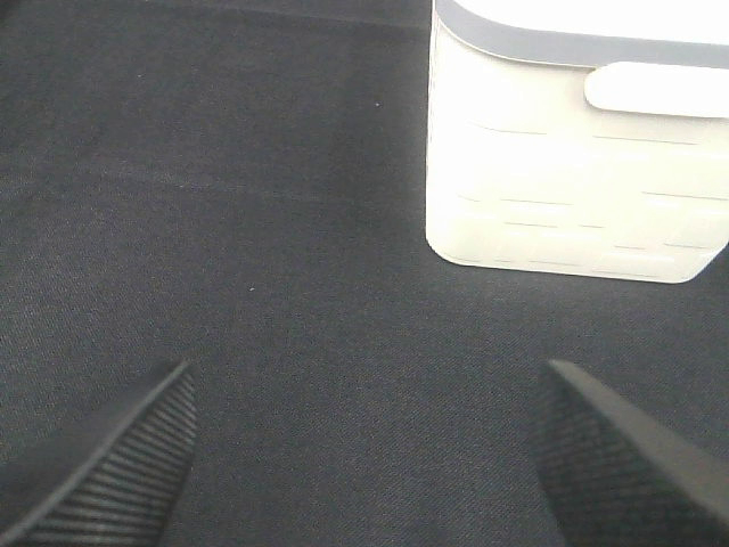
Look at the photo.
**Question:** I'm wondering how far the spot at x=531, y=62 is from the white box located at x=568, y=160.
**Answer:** 7.7 centimetres.

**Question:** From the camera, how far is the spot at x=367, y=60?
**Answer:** 58.5 centimetres.

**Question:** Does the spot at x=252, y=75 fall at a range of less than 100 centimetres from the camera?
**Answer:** Yes.

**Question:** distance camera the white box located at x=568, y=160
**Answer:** 32.0 centimetres.

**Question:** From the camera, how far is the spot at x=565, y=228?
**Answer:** 37.6 centimetres.

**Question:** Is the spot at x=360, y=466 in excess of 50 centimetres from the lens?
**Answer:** No.

